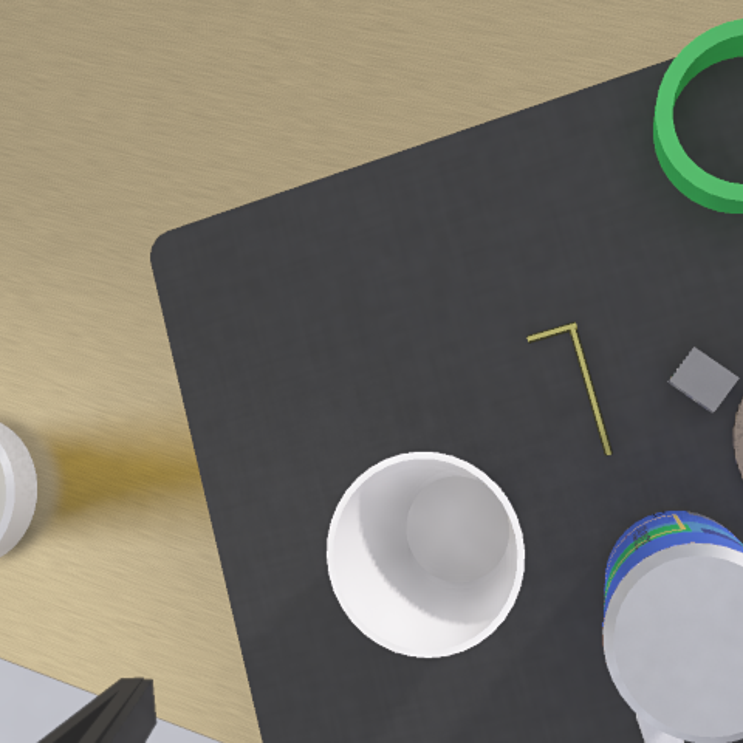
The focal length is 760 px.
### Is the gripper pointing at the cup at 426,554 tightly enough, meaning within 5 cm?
Nope.

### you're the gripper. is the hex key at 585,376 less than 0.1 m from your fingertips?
Nope.

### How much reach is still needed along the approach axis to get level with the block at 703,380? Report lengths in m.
0.252 m.

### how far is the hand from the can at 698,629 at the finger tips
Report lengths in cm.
17.9 cm.

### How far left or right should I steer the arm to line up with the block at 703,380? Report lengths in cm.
Right: 12.1 cm.

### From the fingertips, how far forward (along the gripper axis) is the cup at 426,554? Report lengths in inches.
10.6 in.

